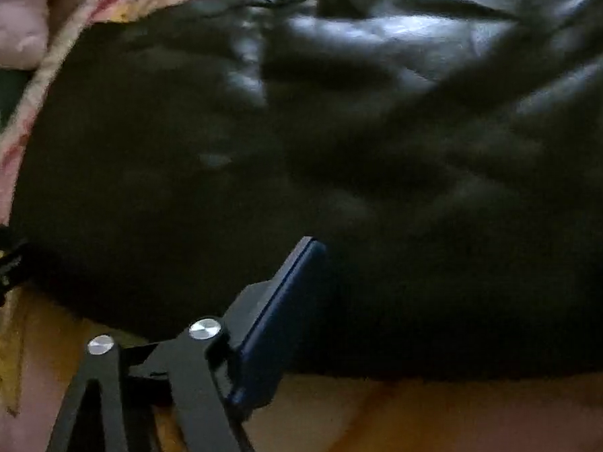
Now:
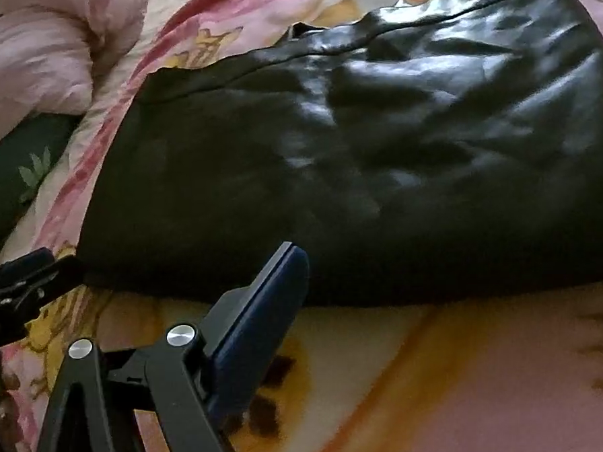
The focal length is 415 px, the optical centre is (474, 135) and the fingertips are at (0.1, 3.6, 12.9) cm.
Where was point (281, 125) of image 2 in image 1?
[202, 102]
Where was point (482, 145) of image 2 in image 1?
[469, 160]
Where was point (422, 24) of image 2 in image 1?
out of view
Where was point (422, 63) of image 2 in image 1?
[387, 25]
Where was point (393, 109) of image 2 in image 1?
[343, 92]
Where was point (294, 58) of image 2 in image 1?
[232, 9]
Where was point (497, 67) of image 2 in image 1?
[492, 40]
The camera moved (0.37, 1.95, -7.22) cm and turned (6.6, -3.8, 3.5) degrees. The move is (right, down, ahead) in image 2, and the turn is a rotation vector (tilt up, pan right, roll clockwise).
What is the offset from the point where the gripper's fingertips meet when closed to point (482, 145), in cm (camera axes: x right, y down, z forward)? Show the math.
In image 1: (469, 160)
Lens distortion: small
Corrected for the turn = (469, 160) rotated by (-6.6, 3.8, -3.5) degrees = (500, 208)
Shift in y = 208 − 145 = 63 px
Pixels from centre = 208 − 135 = 73 px
Depth = (focal length × move down − pixels from centre × move ahead) / shift = (415 × 1.95 − 73 × (-7.22)) / 63 = (809.25 − (-527.06)) / 63 = 1336.31 / 63 = 21.2 cm
Right of the camera = (x − centre x) × depth / focal length = (482 − 474) × 21.2 / 415 = 0.4 cm
Down from the camera = (y − centre y) × depth / focal length = (145 − 135) × 21.2 / 415 = 0.5 cm
Offset = (right, down, depth) − fingertips = (0.4, 0.5, 21.2) − (0.1, 3.6, 12.9) = (0.3, -3.1, 8.3) cm
Between the fingers? no
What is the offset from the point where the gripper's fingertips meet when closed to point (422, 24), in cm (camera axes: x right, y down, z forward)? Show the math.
In image 1: out of view, so can't triangulate
Estimated depth ≈ 30.0 cm
Right of the camera ≈ -3.9 cm
Down from the camera ≈ -8.3 cm
Offset = (right, down, depth) − fingertips = (-3.9, -8.3, 30.0) − (0.1, 3.6, 12.9) = (-4.0, -11.9, 17.1) cm
Between the fingers? no
